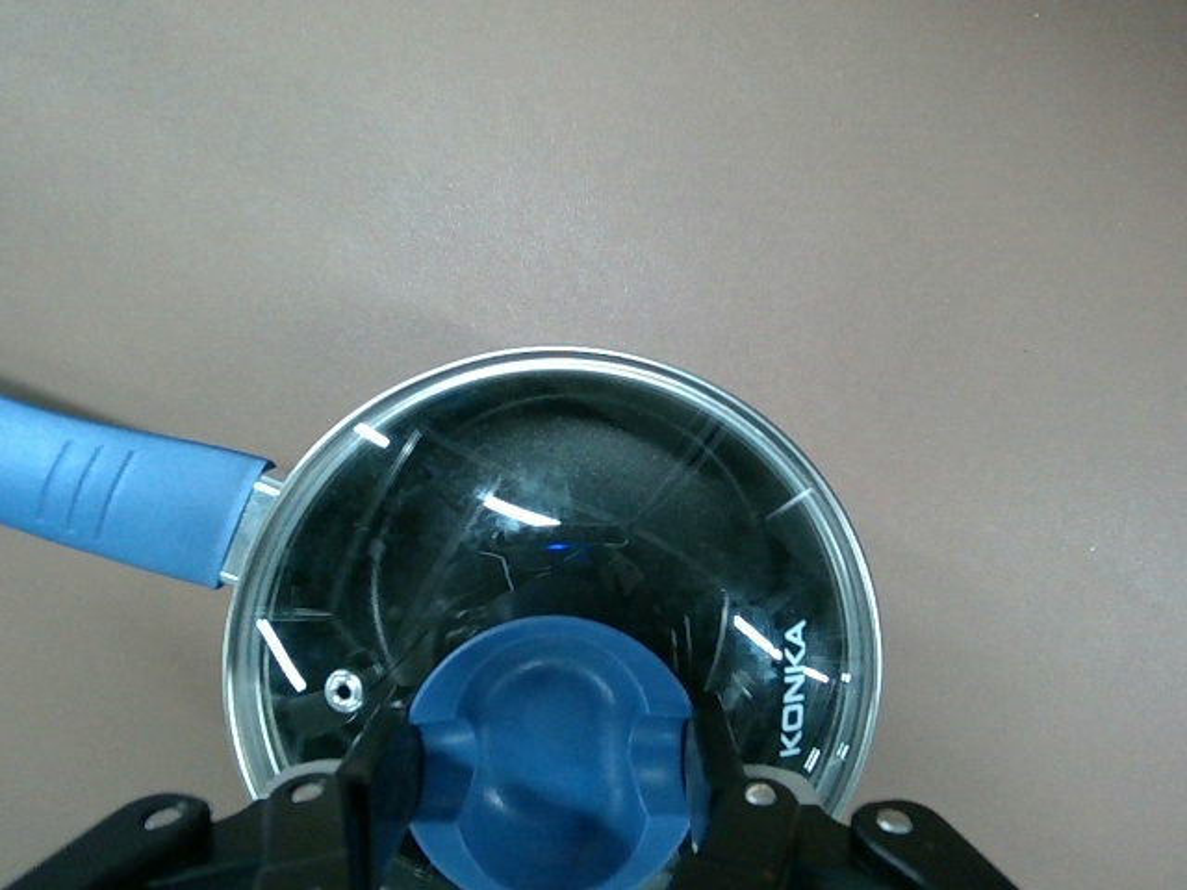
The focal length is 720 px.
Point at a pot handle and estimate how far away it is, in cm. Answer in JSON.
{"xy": [151, 501], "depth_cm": 18.8}
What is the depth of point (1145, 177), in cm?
27.4
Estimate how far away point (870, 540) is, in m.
0.28
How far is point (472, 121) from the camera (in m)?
0.26
